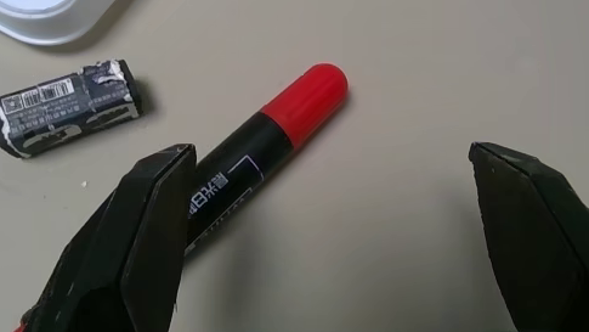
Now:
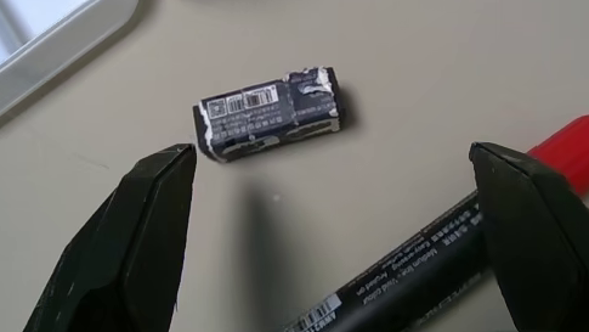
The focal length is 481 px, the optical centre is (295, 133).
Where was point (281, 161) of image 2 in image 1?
[85, 149]
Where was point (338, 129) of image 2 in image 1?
[137, 115]
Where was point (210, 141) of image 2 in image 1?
[8, 135]
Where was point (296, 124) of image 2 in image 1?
[94, 111]
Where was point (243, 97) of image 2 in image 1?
[39, 92]
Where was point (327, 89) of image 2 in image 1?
[120, 78]
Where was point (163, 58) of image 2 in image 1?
out of view
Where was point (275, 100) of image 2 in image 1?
[71, 91]
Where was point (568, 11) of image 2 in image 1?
[319, 4]
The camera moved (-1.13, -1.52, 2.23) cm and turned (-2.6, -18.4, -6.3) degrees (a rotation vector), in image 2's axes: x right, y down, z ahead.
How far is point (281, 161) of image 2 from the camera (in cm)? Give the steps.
Match in image 1: (85, 149)
Lens distortion: small
With the camera's turn undone = (85, 149) rotated by (2.6, 18.4, 6.3) degrees = (252, 113)
Parallax in y = 113 - 161 = -48 px
Pixels from centre = 113 - 133 = -20 px
Depth = (focal length * move down - pixels from centre * move ahead) / parallax = (481 * (-1.52) - (-20) * 2.23) / (-48) = (-731.12 - (-44.6)) / (-48) = -686.52 / (-48) = 14.3 cm
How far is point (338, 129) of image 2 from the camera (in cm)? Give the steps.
Match in image 1: (137, 115)
Lens distortion: small
With the camera's turn undone = (137, 115) rotated by (2.6, 18.4, 6.3) degrees = (300, 86)
Parallax in y = 86 - 129 = -43 px
Pixels from centre = 86 - 133 = -47 px
Depth = (focal length * move down - pixels from centre * move ahead) / parallax = (481 * (-1.52) - (-47) * 2.23) / (-43) = (-731.12 - (-104.81)) / (-43) = -626.31 / (-43) = 14.6 cm
